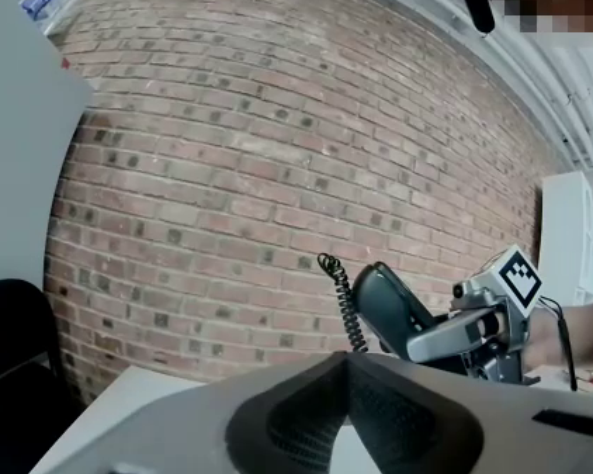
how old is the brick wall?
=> can't tell from the photo
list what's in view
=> brick wall, black handset, coiled cord, gripper with a square marker, black chair, white table, white cabinet
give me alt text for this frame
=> Wide-angle wrist-camera view of a second gripper with a black-and-white marker at a dark handset, in front of a brick wall.
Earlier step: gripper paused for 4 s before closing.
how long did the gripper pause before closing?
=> It paused for 4 s before closing.
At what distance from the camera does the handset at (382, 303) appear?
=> About 19.4 cm.
